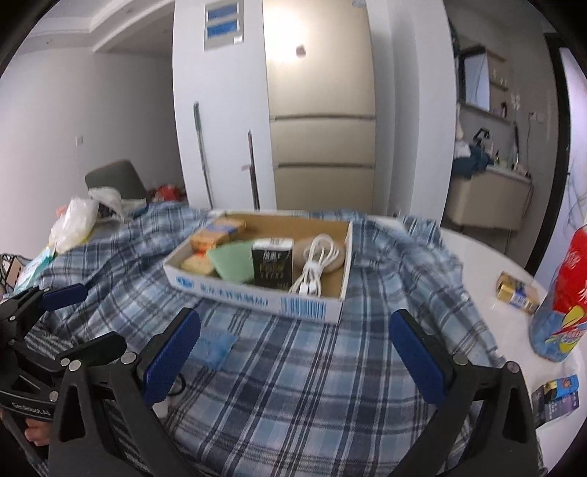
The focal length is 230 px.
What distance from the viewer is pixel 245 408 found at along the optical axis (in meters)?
0.155

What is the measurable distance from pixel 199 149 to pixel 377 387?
1898 mm

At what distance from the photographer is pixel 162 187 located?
277.9 centimetres

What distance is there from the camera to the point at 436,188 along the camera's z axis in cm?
109.0

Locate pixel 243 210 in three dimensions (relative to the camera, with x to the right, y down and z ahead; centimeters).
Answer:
(-40.5, -29.2, 183.9)

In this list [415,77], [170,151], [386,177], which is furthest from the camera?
[170,151]

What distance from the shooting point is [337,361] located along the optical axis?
0.644 feet

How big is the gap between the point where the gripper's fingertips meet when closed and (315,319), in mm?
124

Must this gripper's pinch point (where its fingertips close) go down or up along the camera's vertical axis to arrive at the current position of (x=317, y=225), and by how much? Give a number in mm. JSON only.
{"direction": "up", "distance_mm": 70}

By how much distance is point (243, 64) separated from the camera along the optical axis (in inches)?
48.12

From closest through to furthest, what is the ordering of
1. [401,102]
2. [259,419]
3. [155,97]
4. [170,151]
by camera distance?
[259,419]
[401,102]
[155,97]
[170,151]

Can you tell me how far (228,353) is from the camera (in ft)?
0.628

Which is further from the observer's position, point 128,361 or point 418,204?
point 418,204

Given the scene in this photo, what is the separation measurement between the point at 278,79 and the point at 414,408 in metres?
1.207

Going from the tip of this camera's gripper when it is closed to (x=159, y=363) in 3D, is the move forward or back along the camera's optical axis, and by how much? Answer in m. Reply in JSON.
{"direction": "back", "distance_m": 0.064}

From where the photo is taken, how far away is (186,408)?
0.483 feet

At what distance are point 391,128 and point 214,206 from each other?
1.550 meters

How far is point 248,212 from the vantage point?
41.1 centimetres

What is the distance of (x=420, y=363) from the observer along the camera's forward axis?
2.78 inches

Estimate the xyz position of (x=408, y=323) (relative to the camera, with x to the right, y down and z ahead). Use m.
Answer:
(0.053, 0.036, 0.089)

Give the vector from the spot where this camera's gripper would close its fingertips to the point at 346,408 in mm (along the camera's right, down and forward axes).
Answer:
(45, 103, 21)

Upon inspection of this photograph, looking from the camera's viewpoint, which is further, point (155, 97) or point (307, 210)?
point (155, 97)

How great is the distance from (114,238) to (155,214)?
12.6cm

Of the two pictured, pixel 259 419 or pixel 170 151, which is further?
pixel 170 151

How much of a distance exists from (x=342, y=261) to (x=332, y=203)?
0.892m

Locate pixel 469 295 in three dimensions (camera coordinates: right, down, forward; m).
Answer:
(0.238, 0.069, 0.230)

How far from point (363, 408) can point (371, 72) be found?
1187 mm
